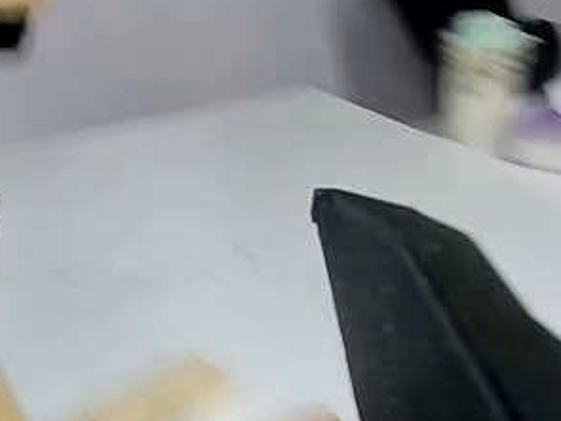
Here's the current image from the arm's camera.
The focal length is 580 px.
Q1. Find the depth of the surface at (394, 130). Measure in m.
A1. Around 0.881 m

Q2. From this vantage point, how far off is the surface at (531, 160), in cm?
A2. Around 75.7 cm

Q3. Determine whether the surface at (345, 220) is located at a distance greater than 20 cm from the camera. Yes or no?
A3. No

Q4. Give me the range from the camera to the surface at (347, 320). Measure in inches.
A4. Around 3.7 in

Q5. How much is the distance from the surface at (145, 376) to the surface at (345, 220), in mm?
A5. Around 382 mm

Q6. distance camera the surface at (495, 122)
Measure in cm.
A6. Around 78.0 cm

